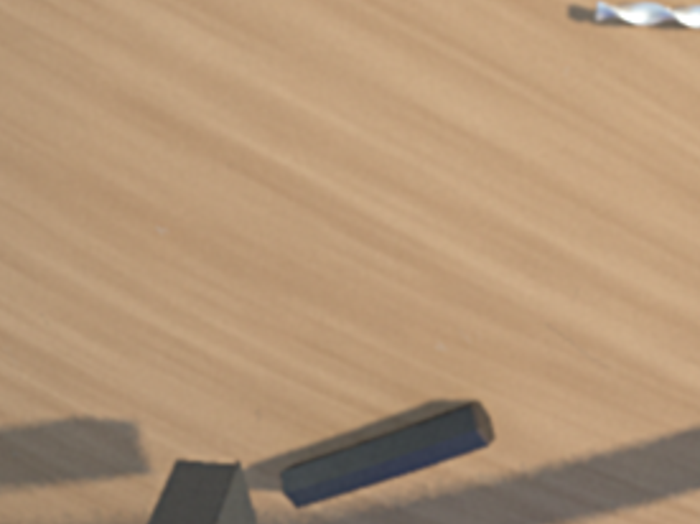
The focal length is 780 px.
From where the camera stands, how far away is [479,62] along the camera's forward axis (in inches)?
4.03

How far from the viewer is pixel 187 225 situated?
0.12 metres

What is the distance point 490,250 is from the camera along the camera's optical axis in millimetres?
116

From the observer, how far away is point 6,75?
11.5cm

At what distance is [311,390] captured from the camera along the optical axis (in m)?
0.14

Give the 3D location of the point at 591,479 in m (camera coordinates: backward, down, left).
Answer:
(-0.137, 0.042, -0.044)

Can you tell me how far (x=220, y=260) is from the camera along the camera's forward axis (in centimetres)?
12.5

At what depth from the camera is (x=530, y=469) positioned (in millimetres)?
138

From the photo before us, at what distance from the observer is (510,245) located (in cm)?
11.5

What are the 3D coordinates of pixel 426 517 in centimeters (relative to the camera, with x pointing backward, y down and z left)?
(-14.8, 5.1, -1.4)

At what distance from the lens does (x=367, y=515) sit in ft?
0.49
